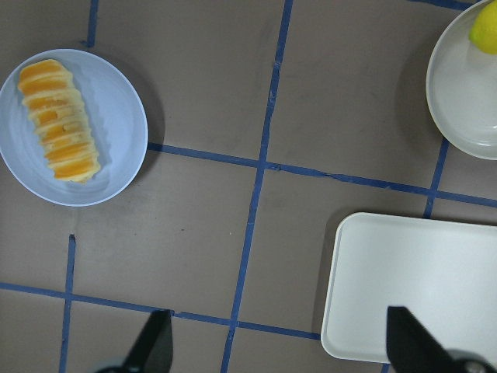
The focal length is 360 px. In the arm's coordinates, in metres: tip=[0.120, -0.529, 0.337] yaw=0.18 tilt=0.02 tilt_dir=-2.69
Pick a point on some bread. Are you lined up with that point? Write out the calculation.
Bread: pixel (52, 100)
Where the gripper would land: (263, 199)
Offset right in the picture ≈ -0.255 m
Offset up in the picture ≈ 0.135 m
Picture right, in the arm's axes = (cos(yaw), sin(yaw)) = (cos(0.18), sin(0.18)) = (0.984, 0.179)
Picture up, in the arm's axes = (-sin(yaw), cos(yaw)) = (-0.179, 0.984)
Move = offset right · picture right + offset up · picture up = -0.255 · (0.984, 0.179) + 0.135 · (-0.179, 0.984) = (-0.275, 0.087) m
New position = tip + move = (0.120, -0.529) + (-0.275, 0.087) = (-0.155, -0.442) m
Distance to move = √((-0.275)² + 0.087²) = 0.288 m
Lined up (within 0.02 m)? 0.288 ≥ 0.02, so no
